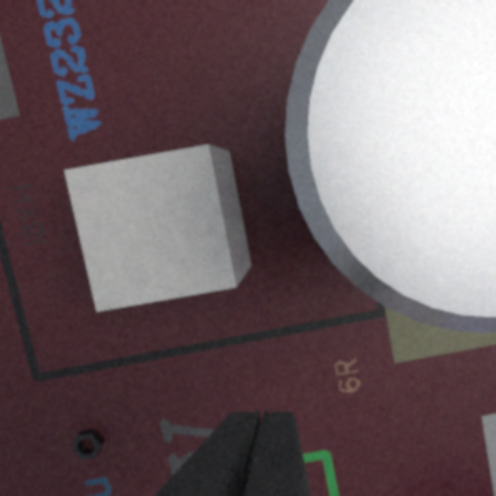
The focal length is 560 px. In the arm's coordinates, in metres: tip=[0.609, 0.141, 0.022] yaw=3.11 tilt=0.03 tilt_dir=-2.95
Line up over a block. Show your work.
Block: at (160, 226)
Where the gripper would land: (281, 324)
Error right in the image ~ -0.032 m
Error up in the image ~ 0.042 m
Image right, in the arm's axes = (cos(yaw), sin(yaw)) = (cos(3.11), sin(3.11)) = (-1.000, 0.032)
Image up, in the arm's axes = (-sin(yaw), cos(yaw)) = (-0.032, -1.000)
Move = error right * image right + error up * image up = -0.032 * (-1.000, 0.032) + 0.042 * (-0.032, -1.000) = (0.031, -0.043) m
Target = tip + move = (0.609, 0.141) + (0.031, -0.043) = (0.640, 0.098) m
Distance to move = sqrt(0.031**2 + (-0.043)**2) = 0.053 m
Lined up already (within 0.02 m)? 0.053 >= 0.02, so no
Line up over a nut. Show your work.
Nut: at (86, 451)
Where the gripper would land: (281, 324)
Error right in the image ~ -0.077 m
Error up in the image ~ -0.047 m
Image right, in the arm's axes = (cos(yaw), sin(yaw)) = (cos(3.11), sin(3.11)) = (-1.000, 0.032)
Image up, in the arm's axes = (-sin(yaw), cos(yaw)) = (-0.032, -1.000)
Move = error right * image right + error up * image up = -0.077 * (-1.000, 0.032) + (-0.047) * (-0.032, -1.000) = (0.079, 0.045) m
Target = tip + move = (0.609, 0.141) + (0.079, 0.045) = (0.688, 0.186) m
Distance to move = sqrt(0.079**2 + 0.045**2) = 0.091 m
Lined up already (within 0.02 m)? 0.091 >= 0.02, so no
